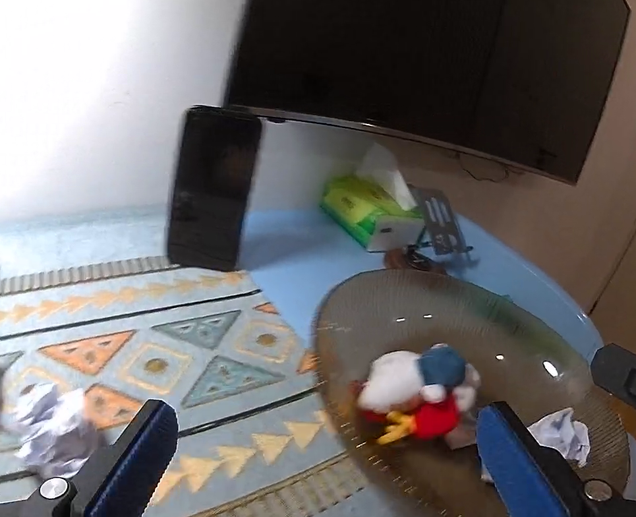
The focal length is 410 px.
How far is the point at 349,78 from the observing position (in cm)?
40.3

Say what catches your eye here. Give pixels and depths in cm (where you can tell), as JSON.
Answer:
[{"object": "white cat plush", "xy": [415, 390], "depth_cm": 26.4}, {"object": "brown glass bowl", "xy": [525, 339]}, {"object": "large dark screen", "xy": [426, 16], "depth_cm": 40.5}, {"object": "green tissue box", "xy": [367, 208], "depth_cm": 53.1}, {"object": "black speaker", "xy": [213, 188], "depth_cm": 36.8}]

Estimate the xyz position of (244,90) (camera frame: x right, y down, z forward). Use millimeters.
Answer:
(-68, -157, 351)

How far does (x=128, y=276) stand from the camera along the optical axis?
0.357m

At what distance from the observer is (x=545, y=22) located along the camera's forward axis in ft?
1.697

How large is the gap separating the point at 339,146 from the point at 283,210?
0.409 ft

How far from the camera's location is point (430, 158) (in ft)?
2.224

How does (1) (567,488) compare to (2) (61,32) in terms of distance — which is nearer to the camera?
(1) (567,488)

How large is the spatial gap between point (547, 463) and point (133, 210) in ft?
1.582

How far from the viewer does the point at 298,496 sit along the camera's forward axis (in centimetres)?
21.6

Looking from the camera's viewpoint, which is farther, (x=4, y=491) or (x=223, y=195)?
(x=223, y=195)

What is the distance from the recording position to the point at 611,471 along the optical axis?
199 millimetres

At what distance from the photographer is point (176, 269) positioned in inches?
15.26

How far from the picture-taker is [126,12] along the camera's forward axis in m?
0.330

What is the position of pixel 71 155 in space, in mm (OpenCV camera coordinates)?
(-270, -119, 377)

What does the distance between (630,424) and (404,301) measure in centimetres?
214.8

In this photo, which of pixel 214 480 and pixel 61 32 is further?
pixel 61 32

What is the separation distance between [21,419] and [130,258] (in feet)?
0.780
